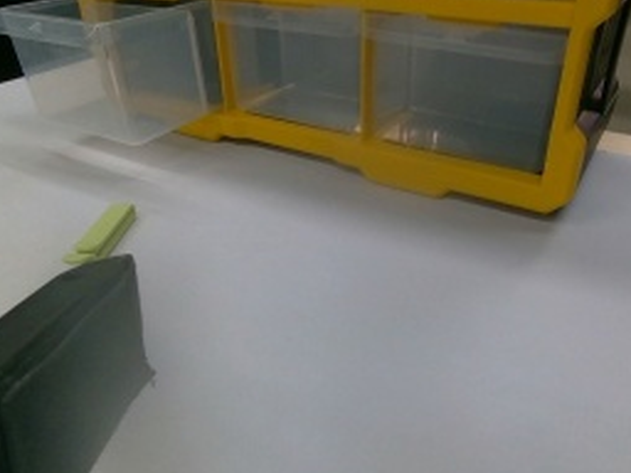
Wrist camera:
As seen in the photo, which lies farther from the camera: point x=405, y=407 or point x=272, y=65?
Point x=272, y=65.
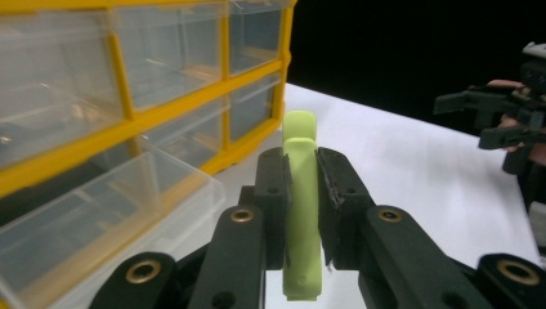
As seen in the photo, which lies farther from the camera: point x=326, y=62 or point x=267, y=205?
Point x=326, y=62.
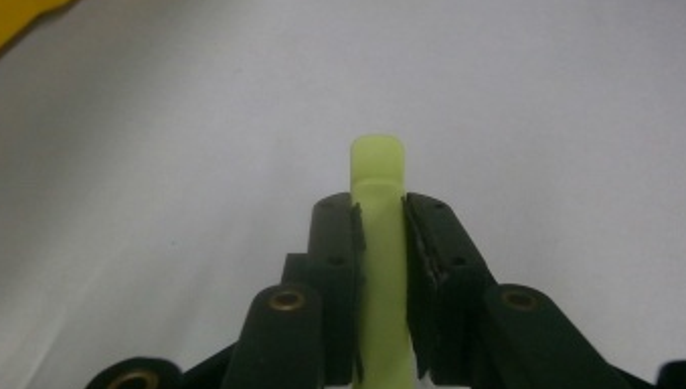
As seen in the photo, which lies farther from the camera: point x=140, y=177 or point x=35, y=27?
Point x=35, y=27.
